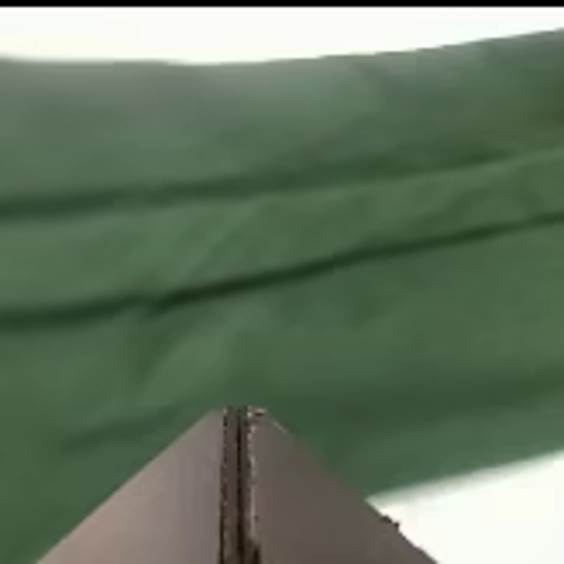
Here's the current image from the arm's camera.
The spot at (118, 60) sits 32.0 centimetres from the camera.
The spot at (132, 63) sits 32.2 centimetres from the camera.
The spot at (170, 32) sits 33.5 centimetres from the camera.
The spot at (67, 56) sits 30.8 centimetres from the camera.
The spot at (235, 32) sits 35.5 centimetres from the camera.
